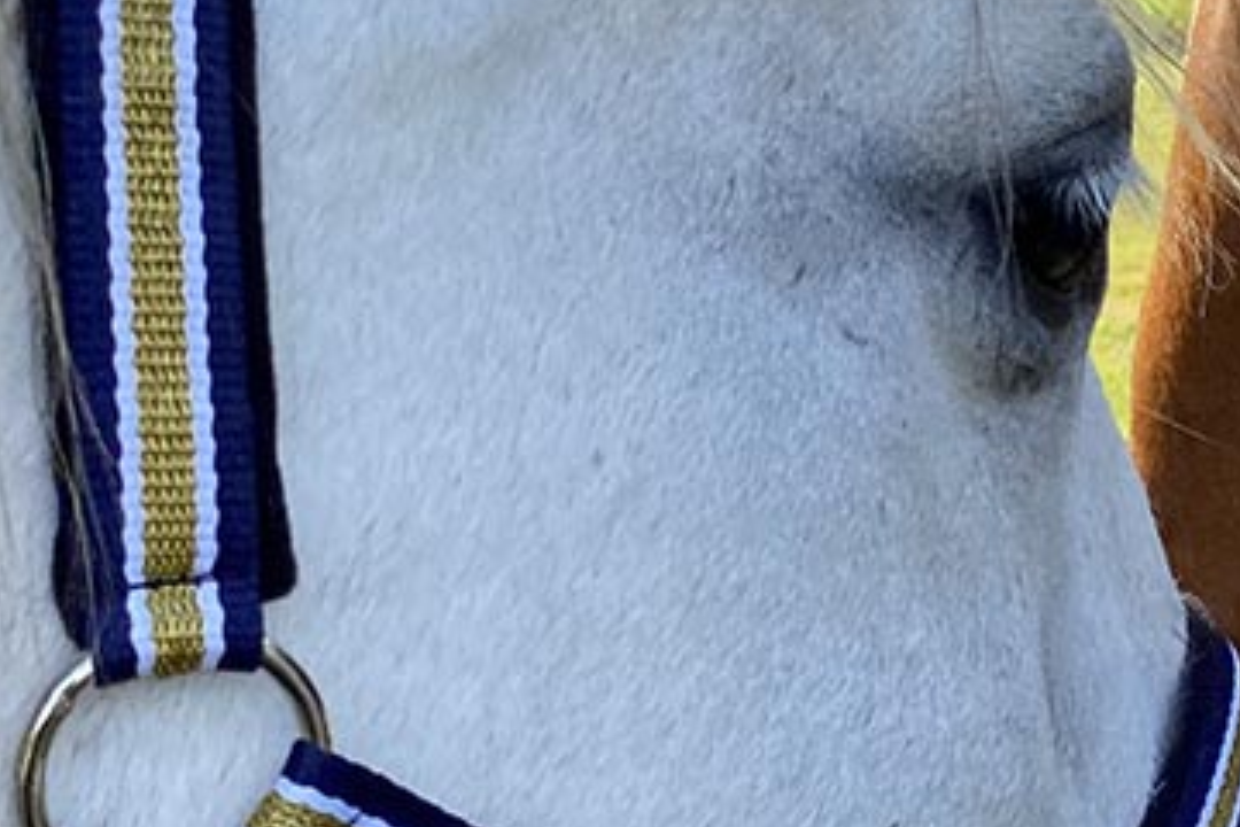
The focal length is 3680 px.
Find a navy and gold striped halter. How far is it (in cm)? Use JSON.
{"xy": [218, 590], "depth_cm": 60.4}
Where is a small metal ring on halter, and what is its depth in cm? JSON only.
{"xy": [91, 683], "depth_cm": 60.3}
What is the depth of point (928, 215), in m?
0.676
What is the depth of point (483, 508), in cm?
63.1
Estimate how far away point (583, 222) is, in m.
0.639
